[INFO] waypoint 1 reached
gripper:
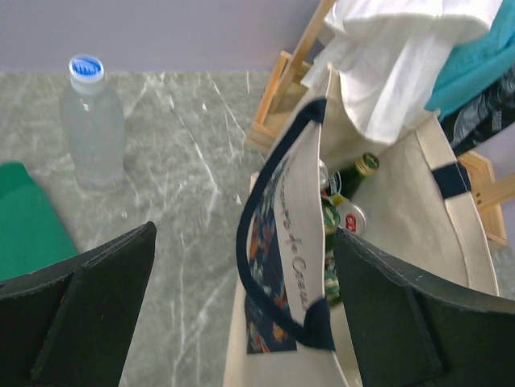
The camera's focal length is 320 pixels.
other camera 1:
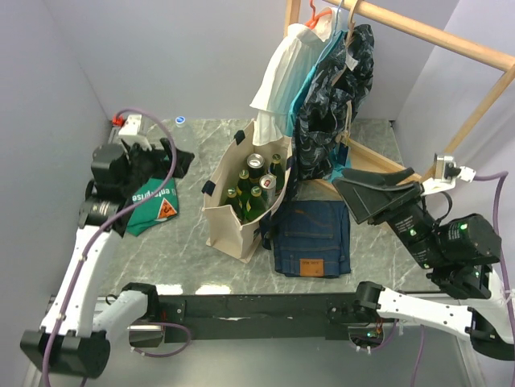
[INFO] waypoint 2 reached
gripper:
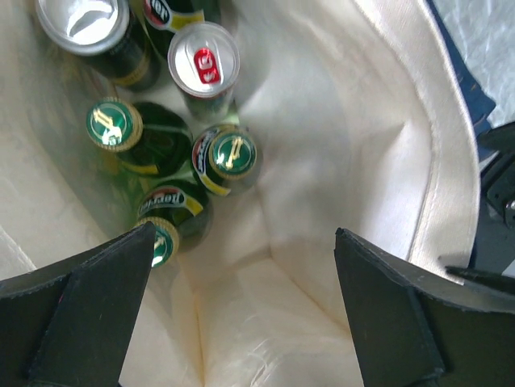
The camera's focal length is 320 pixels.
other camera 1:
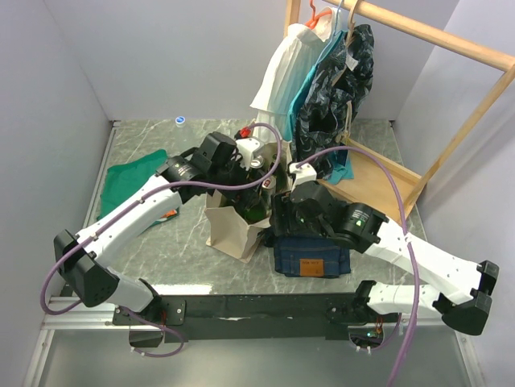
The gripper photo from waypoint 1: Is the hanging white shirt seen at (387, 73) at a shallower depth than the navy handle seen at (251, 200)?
Yes

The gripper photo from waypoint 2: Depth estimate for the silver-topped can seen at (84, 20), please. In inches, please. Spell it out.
Eight inches

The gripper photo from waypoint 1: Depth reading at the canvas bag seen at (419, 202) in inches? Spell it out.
Fifteen inches

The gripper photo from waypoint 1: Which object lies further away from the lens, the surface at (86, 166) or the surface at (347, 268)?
The surface at (86, 166)

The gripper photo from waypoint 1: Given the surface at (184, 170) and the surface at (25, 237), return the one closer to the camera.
The surface at (25, 237)

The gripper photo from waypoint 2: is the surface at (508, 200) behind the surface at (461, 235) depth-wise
Yes

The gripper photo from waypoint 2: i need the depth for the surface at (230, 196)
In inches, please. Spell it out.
Fourteen inches

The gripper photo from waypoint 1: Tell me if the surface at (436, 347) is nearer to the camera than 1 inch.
No

